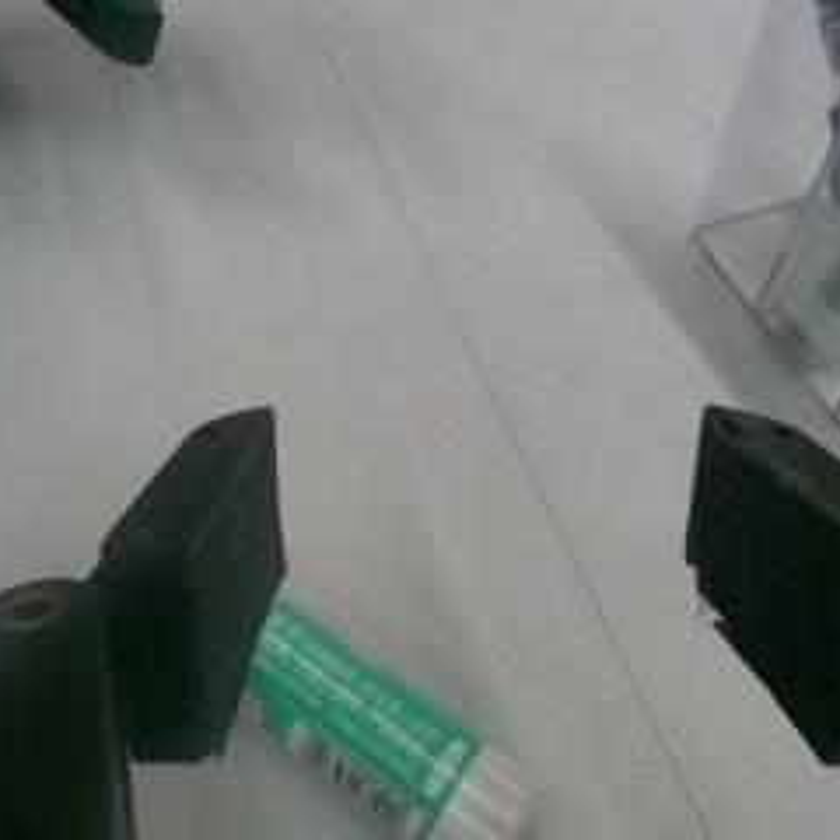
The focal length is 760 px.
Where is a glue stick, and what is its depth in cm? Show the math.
Position in the image: (442, 789)
Edges: (345, 792), (413, 694)
Size in pixels = √((413 - 345)² + (792 - 694)²) = 119 px
True size ≈ 2.3 cm
Distance from the camera = focal length × true size / size in pixels = 760 × 2.3 / 119 = 14.7 cm
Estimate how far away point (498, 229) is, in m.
0.27
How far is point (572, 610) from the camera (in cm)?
19.0
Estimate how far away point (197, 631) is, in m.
0.07
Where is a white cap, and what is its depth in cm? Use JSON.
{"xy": [488, 778], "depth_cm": 14.7}
